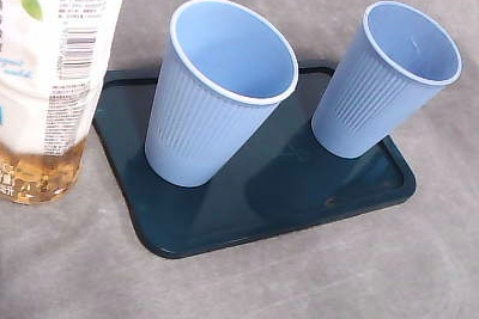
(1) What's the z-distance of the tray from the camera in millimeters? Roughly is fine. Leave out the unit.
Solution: 431
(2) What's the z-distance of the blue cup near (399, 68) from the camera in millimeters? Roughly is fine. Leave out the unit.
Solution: 382
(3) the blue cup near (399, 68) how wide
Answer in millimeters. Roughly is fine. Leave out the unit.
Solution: 69
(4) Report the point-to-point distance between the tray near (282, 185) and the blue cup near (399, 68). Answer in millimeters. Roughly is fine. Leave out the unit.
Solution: 119
